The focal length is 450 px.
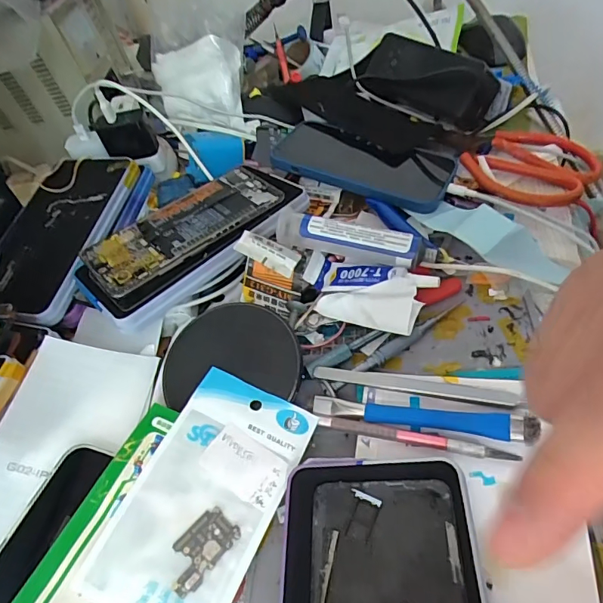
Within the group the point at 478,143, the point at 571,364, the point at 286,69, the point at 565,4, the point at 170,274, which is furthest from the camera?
the point at 565,4

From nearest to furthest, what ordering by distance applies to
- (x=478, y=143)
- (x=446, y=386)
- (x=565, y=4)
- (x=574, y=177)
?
(x=446, y=386), (x=574, y=177), (x=478, y=143), (x=565, y=4)

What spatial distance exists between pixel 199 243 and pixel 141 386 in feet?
0.379

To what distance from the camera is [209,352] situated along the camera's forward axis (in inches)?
12.56

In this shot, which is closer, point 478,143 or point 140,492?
point 140,492

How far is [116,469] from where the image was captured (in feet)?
0.869

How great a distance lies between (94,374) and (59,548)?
114mm

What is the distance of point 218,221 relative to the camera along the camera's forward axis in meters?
0.368

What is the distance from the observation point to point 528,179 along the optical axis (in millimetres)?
412

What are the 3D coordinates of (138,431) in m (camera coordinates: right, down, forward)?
(-0.102, 0.081, 0.281)

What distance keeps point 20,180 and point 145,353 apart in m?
0.323

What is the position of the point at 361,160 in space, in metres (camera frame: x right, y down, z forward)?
(0.058, -0.137, 0.438)

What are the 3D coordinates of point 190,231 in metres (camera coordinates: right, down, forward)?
(-0.089, -0.056, 0.364)

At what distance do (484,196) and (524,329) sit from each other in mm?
137

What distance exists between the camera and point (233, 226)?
0.364m

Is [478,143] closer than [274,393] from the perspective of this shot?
No

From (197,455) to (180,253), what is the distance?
0.506 ft

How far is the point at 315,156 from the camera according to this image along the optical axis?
17.98 inches

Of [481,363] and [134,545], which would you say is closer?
[134,545]

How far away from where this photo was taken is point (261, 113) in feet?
1.564

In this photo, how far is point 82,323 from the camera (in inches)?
14.60

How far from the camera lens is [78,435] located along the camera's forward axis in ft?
0.983

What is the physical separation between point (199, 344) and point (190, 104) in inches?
12.59
